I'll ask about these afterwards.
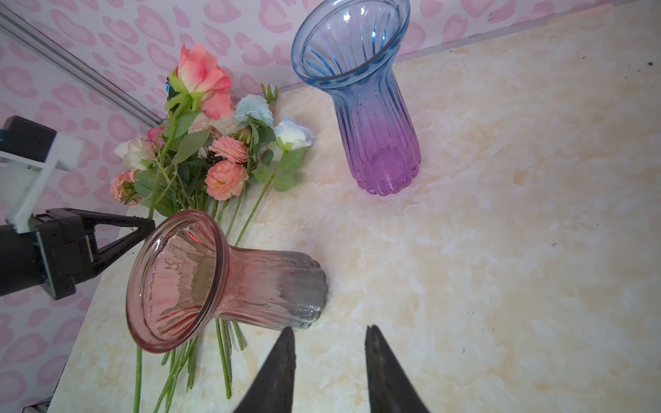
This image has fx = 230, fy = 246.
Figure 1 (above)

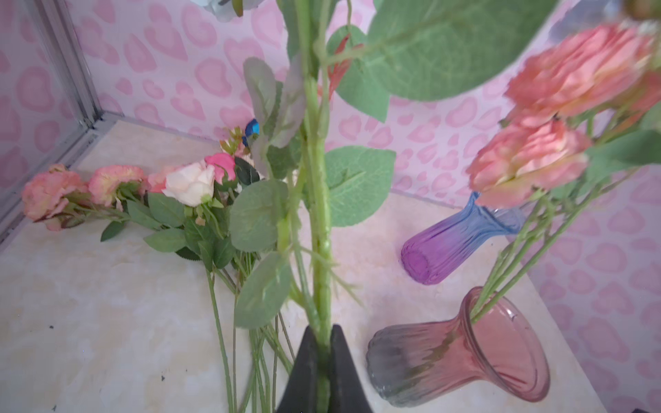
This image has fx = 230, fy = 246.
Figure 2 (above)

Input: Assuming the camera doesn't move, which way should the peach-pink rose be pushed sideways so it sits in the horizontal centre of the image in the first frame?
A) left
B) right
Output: B) right
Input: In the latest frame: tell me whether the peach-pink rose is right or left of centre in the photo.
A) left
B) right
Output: B) right
